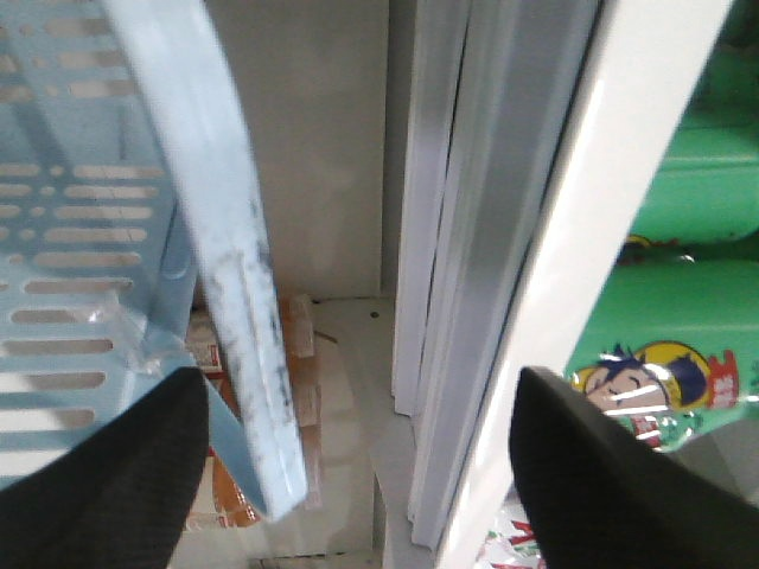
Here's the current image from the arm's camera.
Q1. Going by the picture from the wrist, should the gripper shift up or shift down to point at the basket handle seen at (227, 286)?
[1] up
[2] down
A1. 1

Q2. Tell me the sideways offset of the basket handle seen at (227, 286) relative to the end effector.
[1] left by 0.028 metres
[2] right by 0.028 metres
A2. 1

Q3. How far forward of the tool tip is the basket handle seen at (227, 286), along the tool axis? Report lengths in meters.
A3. 0.010 metres.

